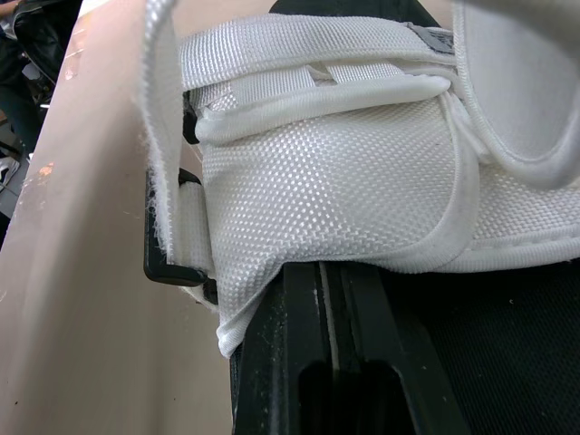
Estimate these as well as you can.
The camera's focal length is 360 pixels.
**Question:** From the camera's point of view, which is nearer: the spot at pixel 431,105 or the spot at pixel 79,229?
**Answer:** spot at pixel 431,105

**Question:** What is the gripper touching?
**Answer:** White mesh fabric

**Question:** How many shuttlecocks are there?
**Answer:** There are no shuttlecocks in view.

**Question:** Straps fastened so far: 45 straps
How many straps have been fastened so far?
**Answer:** So far, 45 straps have been fastened.

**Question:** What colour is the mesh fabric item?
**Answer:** White

